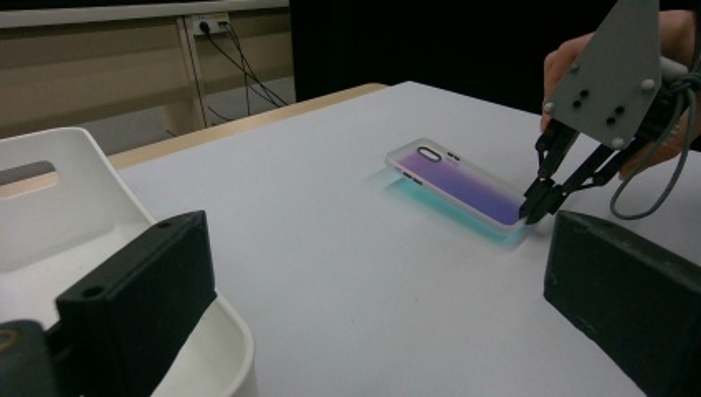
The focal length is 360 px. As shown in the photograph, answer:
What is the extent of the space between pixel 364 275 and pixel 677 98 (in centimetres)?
22.0

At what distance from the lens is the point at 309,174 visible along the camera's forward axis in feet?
1.34

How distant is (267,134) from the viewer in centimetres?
49.9

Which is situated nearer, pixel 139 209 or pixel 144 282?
pixel 144 282

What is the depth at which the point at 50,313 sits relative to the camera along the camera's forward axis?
243mm

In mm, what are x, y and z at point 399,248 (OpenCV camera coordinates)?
(42, 43, 305)

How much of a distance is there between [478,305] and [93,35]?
156.3cm

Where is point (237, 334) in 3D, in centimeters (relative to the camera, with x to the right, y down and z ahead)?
(-4.2, 5.1, 13.5)

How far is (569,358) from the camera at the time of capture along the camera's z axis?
0.22m

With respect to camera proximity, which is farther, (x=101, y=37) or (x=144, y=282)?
(x=101, y=37)

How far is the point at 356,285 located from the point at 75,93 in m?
1.51

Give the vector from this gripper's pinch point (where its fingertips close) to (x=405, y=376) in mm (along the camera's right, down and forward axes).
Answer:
(23, 97, 96)

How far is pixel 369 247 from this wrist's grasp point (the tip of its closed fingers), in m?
0.20

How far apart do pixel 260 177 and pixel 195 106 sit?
1.43 meters

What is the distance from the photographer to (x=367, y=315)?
24.7cm

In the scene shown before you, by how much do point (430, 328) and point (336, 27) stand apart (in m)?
1.33

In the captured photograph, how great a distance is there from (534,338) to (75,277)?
0.33 meters

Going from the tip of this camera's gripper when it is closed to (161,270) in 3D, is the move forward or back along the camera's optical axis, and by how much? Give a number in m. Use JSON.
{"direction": "back", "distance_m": 0.044}

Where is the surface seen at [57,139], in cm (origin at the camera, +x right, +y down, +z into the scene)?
(-22.3, -4.5, 27.1)

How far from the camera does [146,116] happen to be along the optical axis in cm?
205.4

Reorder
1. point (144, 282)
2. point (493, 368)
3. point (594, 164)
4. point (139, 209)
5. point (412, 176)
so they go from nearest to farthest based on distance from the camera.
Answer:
point (144, 282), point (139, 209), point (493, 368), point (594, 164), point (412, 176)

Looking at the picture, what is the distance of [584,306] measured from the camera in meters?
0.08

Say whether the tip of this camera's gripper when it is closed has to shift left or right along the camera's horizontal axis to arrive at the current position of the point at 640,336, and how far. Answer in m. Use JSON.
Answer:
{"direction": "right", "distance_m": 0.046}

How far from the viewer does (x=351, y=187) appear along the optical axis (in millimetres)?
386

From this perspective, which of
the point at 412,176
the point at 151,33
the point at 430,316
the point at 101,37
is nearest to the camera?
the point at 430,316

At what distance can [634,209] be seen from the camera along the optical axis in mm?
365

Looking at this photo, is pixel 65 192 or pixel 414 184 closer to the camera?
pixel 65 192
